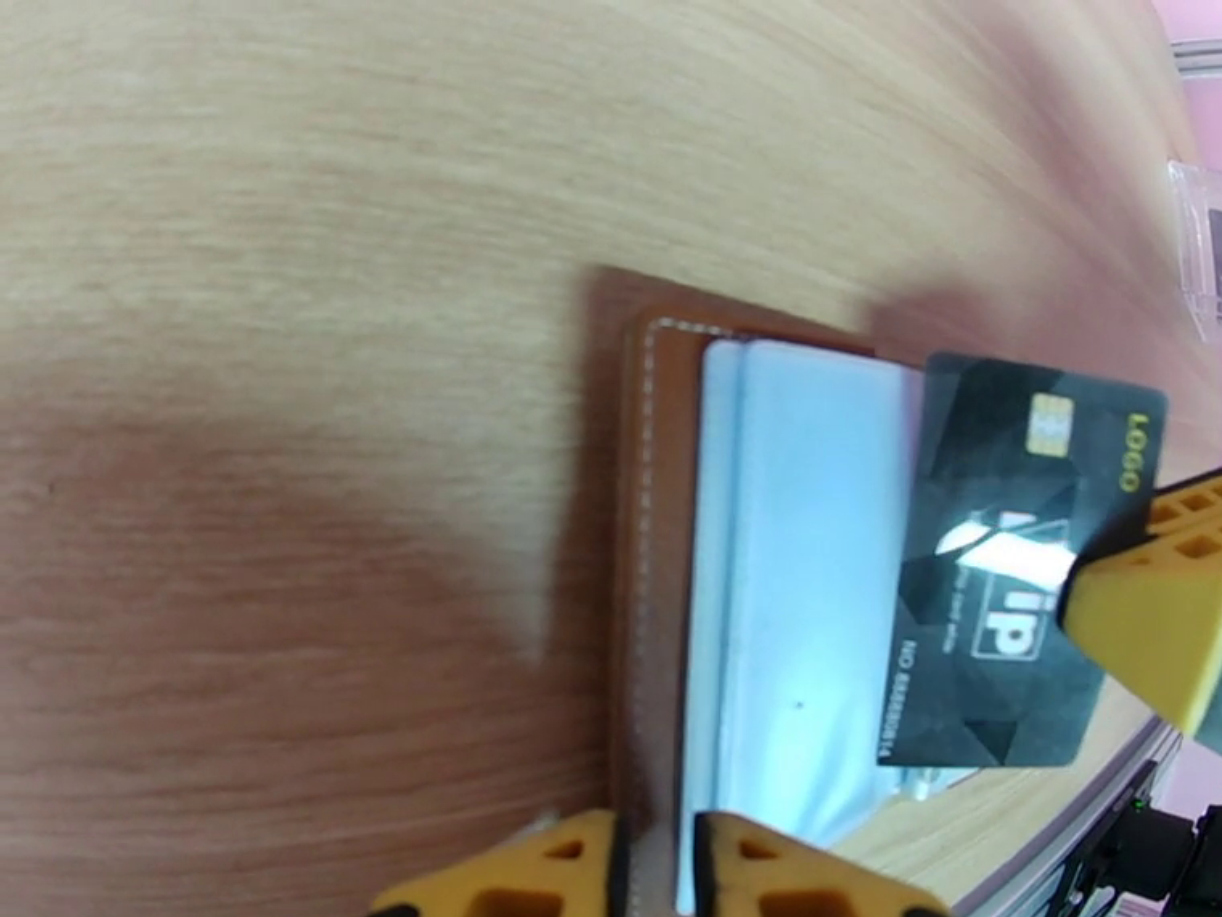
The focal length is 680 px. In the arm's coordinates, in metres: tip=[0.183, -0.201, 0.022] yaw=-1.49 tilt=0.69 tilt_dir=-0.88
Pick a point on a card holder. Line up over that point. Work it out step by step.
Card holder: pixel (668, 341)
Spot straight below the gripper: (632, 807)
Offset right in the image: about 0.007 m
Offset up in the image: about 0.070 m
Image right, in the arm's axes = (cos(yaw), sin(yaw)) = (cos(-1.49), sin(-1.49)) = (0.081, -0.997)
Image up, in the arm's axes = (-sin(yaw), cos(yaw)) = (0.997, 0.081)
Move = offset right * image right + offset up * image up = 0.007 * (0.081, -0.997) + 0.070 * (0.997, 0.081) = (0.070, -0.001) m
New position = tip + move = (0.183, -0.201) + (0.070, -0.001) = (0.253, -0.202) m
Distance to move = sqrt(0.070^2 + (-0.001)^2) = 0.070 m
Lined up before moving (within 0.02 m)? 0.070 >= 0.02, so no
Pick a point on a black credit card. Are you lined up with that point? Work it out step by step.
Black credit card: pixel (1034, 456)
Spot straight below the gripper: (632, 807)
Offset right in the image: about 0.073 m
Offset up in the image: about 0.054 m
Image right, in the arm's axes = (cos(yaw), sin(yaw)) = (cos(-1.49), sin(-1.49)) = (0.081, -0.997)
Image up, in the arm's axes = (-sin(yaw), cos(yaw)) = (0.997, 0.081)
Move = offset right * image right + offset up * image up = 0.073 * (0.081, -0.997) + 0.054 * (0.997, 0.081) = (0.060, -0.068) m
New position = tip + move = (0.183, -0.201) + (0.060, -0.068) = (0.243, -0.269) m
Distance to move = sqrt(0.060^2 + (-0.068)^2) = 0.091 m
Lined up (within 0.02 m)? 0.091 >= 0.02, so no
